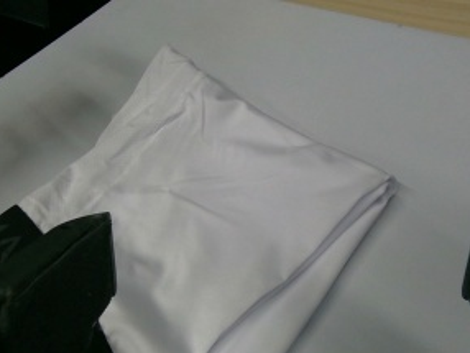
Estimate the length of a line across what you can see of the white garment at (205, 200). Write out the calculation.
Physical span: about 17.8 cm
Opposite edges: (110, 341), (263, 116)
Apparent span = sqrt((263 - 110)^2 + (341 - 116)^2) = 272 px
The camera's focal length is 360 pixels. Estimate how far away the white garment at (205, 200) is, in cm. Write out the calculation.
Distance from the camera = focal length * physical span / apparent span = 360 * 17.8 / 272 = 23.6 cm
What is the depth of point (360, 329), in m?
0.168
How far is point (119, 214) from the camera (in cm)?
24.7
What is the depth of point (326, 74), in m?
0.282
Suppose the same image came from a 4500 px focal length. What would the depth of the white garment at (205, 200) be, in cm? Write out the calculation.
Distance from the camera = focal length * physical span / apparent span = 4500 * 17.8 / 272 = 294.5 cm
